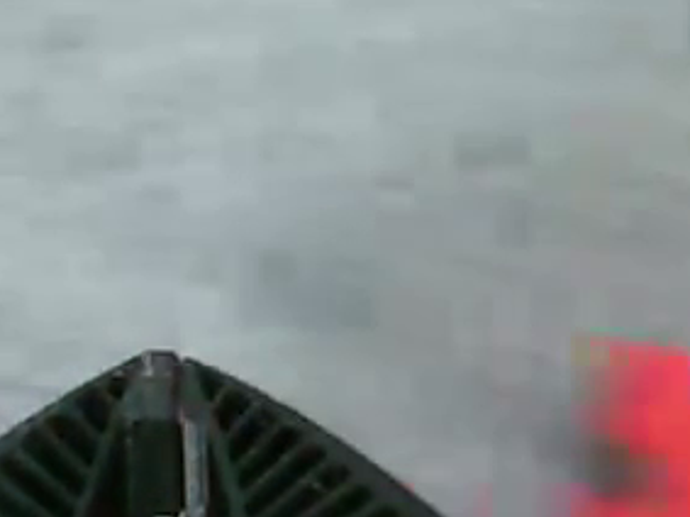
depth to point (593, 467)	165 millimeters
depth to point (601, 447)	165 millimeters
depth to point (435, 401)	159 millimeters
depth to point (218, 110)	143 millimeters
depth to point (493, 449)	163 millimeters
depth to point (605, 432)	164 millimeters
